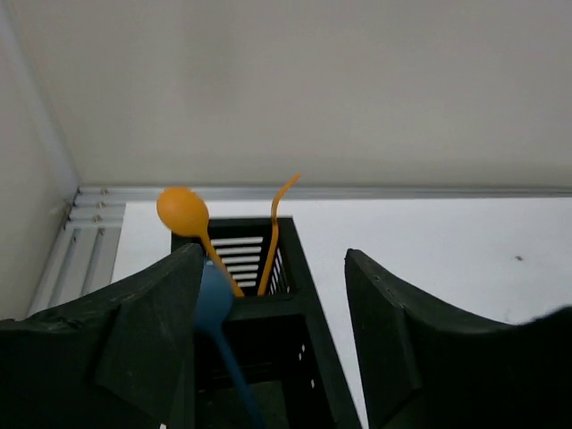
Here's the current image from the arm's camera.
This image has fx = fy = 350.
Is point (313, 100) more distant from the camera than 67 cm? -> No.
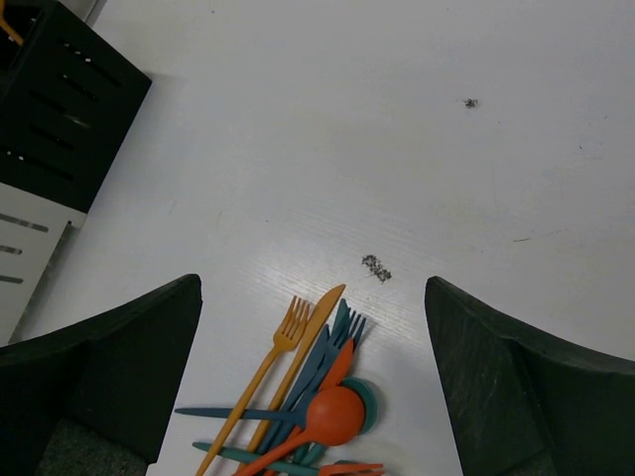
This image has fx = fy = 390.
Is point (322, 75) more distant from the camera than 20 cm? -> Yes.
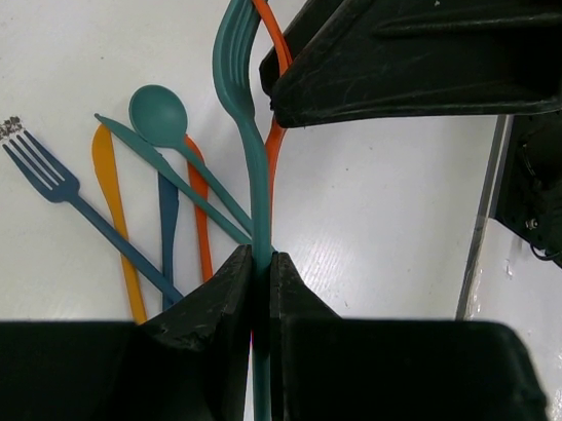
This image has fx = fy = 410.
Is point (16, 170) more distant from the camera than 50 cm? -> No.
